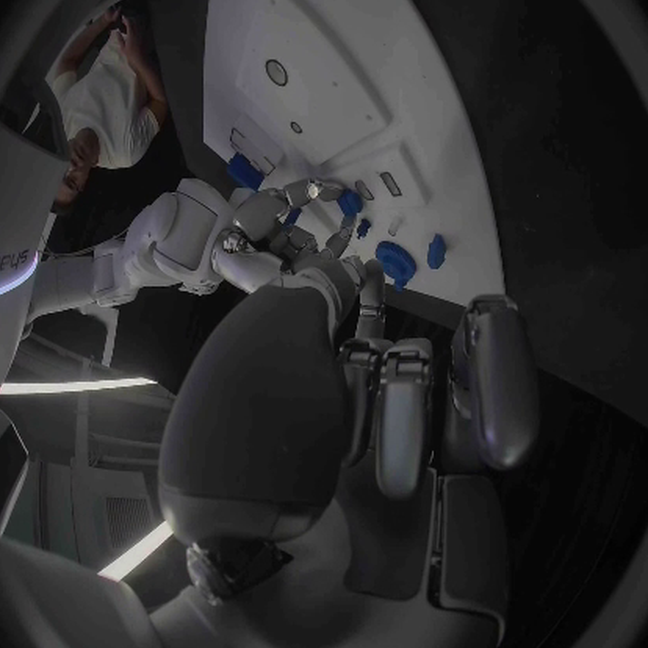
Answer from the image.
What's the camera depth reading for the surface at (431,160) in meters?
~0.13 meters

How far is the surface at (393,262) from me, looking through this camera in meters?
~0.26 meters

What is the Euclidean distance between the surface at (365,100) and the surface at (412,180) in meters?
~0.06 meters

